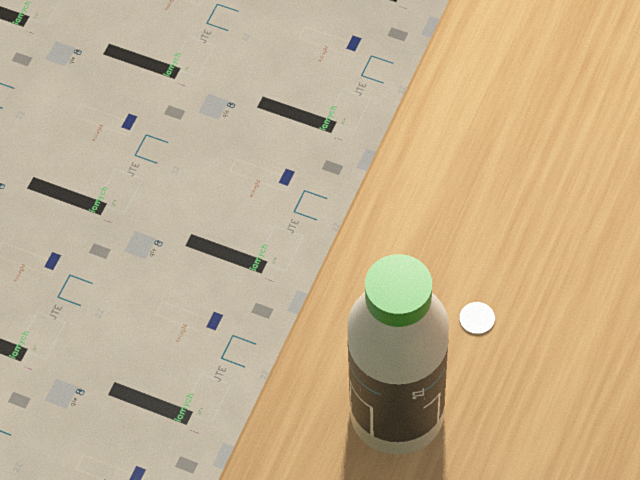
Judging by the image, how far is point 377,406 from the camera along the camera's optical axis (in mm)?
1021

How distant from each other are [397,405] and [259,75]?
40.47 inches

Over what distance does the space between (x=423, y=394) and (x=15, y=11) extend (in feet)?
3.725

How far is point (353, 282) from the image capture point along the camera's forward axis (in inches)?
43.79

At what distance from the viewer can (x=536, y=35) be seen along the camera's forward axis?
1185mm

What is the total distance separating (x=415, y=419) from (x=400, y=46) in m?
1.028

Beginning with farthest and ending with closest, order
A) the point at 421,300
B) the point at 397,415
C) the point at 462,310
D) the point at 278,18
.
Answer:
the point at 278,18, the point at 462,310, the point at 397,415, the point at 421,300

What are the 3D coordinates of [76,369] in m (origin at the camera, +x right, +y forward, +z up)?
(-0.211, 1.866, -0.112)

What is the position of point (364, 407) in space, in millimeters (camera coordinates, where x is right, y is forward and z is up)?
(21, 1031, -80)

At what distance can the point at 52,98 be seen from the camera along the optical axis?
2005mm

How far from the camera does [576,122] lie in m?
1.157

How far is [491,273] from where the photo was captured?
3.651 feet

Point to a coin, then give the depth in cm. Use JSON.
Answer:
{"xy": [477, 318], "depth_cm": 109.8}

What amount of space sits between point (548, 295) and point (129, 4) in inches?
40.45

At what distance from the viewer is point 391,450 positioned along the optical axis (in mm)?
1060

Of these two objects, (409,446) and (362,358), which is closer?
(362,358)

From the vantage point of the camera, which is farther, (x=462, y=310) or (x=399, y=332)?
(x=462, y=310)

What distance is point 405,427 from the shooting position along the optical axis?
1037mm
